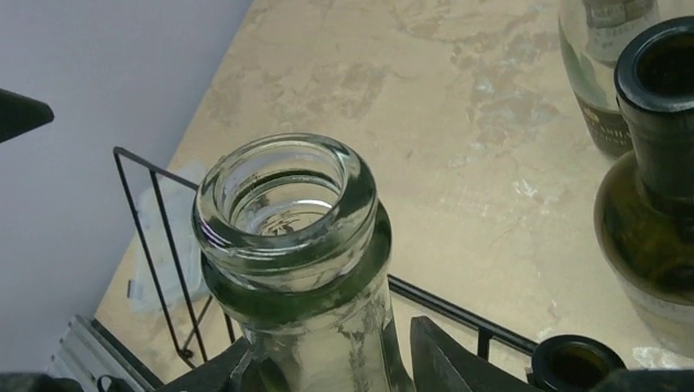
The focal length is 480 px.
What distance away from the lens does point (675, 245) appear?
17.6 centimetres

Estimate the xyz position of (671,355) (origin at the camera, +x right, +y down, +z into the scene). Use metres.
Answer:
(0.228, 0.112, 0.328)

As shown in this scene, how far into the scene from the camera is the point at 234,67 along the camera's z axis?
0.837 meters

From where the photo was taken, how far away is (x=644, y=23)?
9.98 inches

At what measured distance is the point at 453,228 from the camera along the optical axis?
46.7cm

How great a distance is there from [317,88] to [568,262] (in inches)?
16.43

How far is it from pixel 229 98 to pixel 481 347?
587 millimetres

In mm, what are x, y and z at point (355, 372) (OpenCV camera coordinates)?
(2, 36, 98)

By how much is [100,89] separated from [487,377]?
32.47 inches

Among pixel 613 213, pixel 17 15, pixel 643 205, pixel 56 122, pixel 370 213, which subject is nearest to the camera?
pixel 370 213

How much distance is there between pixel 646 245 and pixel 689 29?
3.84 inches

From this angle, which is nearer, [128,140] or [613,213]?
[613,213]

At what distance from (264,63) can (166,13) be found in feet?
0.652

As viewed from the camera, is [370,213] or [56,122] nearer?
[370,213]

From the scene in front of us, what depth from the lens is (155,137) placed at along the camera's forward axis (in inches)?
33.25

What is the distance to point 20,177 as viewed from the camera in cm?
71.4

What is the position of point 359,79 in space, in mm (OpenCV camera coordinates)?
(17, -153, 633)

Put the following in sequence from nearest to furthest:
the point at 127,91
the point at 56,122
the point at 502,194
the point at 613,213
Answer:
1. the point at 613,213
2. the point at 502,194
3. the point at 56,122
4. the point at 127,91

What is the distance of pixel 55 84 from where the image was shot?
0.721 m

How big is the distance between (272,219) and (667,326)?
248 mm

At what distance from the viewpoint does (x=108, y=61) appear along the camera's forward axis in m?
0.767

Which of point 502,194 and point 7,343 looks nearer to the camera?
point 502,194

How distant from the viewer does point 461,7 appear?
22.69 inches
